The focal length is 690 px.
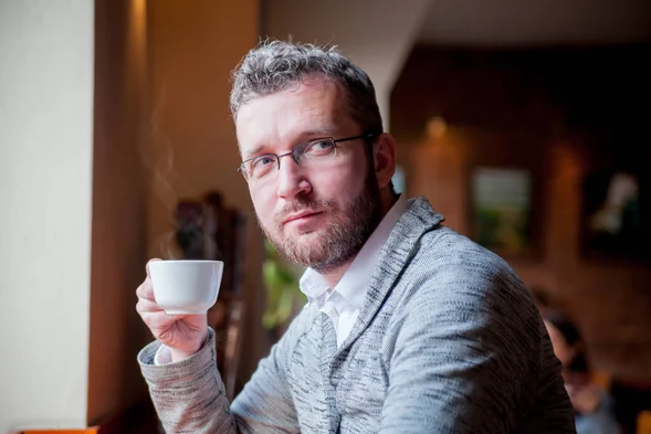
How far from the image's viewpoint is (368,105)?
129 centimetres

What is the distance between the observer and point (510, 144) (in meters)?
6.48

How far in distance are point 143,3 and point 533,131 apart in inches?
197

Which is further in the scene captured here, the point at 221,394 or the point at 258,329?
the point at 258,329

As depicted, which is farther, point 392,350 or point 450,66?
point 450,66

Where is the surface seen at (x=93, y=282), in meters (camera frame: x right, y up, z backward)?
(-0.52, -0.15, -1.53)

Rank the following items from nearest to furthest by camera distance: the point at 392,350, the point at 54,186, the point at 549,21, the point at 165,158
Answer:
the point at 392,350 < the point at 54,186 < the point at 165,158 < the point at 549,21

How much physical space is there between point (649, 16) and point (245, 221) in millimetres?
4530

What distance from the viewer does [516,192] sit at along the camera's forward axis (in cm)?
644

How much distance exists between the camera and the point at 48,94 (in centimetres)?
149

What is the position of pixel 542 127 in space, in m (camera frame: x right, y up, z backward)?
(2.06, 0.85, -6.51)

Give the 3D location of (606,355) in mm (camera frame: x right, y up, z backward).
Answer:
(2640, -1299, -6446)

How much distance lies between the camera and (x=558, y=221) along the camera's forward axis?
21.3 feet

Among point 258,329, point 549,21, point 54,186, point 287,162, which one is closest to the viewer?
point 287,162

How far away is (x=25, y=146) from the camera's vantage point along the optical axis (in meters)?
1.48

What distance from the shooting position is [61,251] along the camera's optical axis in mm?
1490

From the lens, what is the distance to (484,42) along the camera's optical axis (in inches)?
250

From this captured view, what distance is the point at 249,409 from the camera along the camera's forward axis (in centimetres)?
144

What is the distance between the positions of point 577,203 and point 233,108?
5773 mm

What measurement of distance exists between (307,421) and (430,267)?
1.41 feet

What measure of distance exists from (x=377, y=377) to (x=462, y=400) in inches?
9.7

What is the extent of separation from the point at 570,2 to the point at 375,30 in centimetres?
241

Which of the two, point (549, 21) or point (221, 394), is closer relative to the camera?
point (221, 394)
